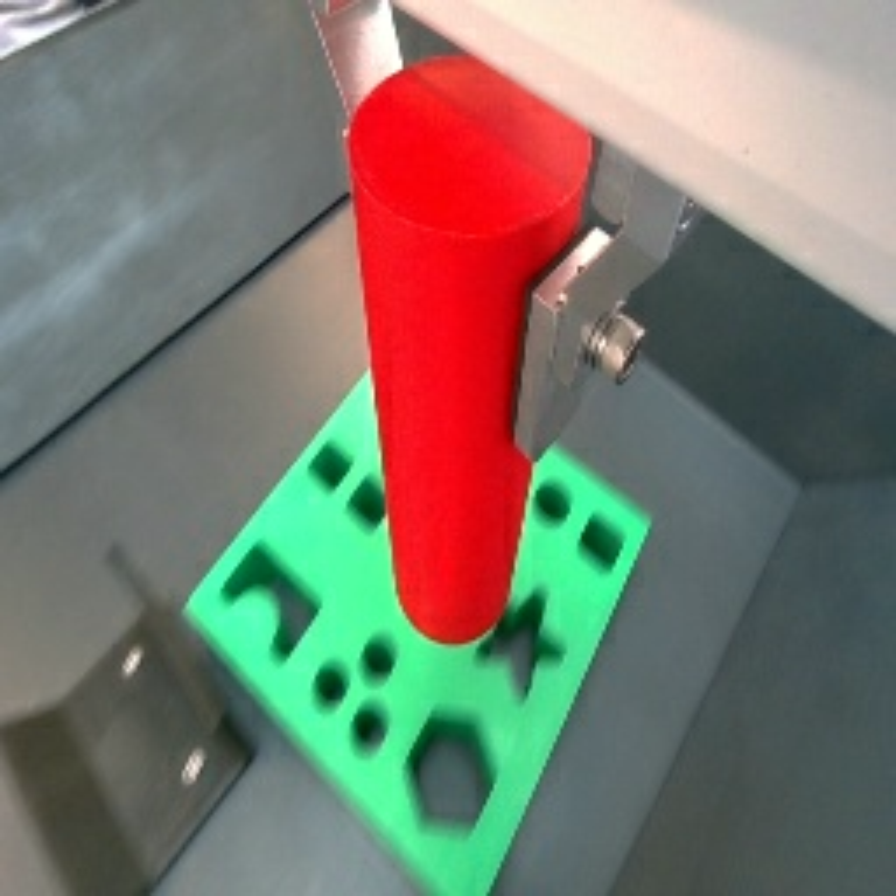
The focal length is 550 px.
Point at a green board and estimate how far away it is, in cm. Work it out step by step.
Position in the image: (323, 677)
Opposite edges: (226, 552), (569, 704)
Span in the image = √((569 − 226)² + (704 − 552)²) = 375 px
Real span ≈ 23.8 cm
Distance = focal length × real span ÷ span in the image = 550 × 23.8 ÷ 375 = 34.9 cm
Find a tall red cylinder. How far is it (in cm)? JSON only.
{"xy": [467, 183], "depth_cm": 11.0}
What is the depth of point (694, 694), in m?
0.39
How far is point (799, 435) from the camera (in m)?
0.44
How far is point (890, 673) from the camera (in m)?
0.32
